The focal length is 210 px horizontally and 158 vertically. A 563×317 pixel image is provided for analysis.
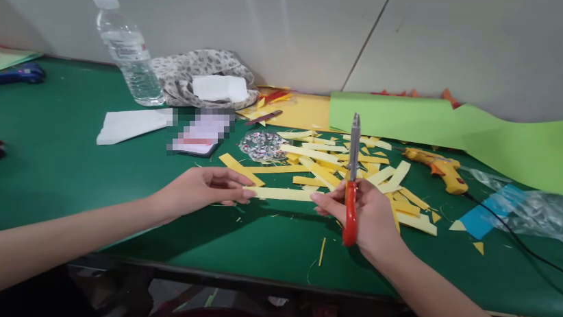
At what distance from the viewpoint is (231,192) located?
25.9 centimetres

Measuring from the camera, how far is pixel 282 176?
0.358 meters

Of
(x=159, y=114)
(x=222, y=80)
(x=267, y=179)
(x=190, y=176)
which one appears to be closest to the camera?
(x=190, y=176)

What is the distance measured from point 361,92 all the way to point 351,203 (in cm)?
50.4

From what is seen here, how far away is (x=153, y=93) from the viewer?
1.513ft

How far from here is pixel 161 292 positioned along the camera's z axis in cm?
72.2

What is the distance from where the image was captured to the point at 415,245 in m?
0.302

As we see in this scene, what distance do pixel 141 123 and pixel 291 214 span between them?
358 mm

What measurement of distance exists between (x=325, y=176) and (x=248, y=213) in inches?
5.99

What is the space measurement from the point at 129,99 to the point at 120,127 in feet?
0.466

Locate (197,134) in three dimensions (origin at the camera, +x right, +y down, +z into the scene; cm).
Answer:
(-15.5, -5.8, 39.0)

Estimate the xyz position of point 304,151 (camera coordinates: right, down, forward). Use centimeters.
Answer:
(4.2, -1.7, 39.6)

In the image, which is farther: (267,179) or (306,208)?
(267,179)

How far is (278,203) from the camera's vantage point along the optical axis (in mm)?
321

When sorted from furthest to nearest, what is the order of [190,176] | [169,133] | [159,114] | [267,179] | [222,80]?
1. [222,80]
2. [159,114]
3. [169,133]
4. [267,179]
5. [190,176]

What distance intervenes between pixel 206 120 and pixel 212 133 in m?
0.041

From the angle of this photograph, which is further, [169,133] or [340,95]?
[340,95]

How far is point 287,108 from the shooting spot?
1.742 feet

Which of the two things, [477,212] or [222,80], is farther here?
[222,80]

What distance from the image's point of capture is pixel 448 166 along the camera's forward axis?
413 mm

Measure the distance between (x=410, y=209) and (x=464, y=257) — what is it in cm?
9.9

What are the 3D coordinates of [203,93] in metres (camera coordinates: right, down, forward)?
(-0.171, -0.186, 0.466)

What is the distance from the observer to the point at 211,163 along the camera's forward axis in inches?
14.24
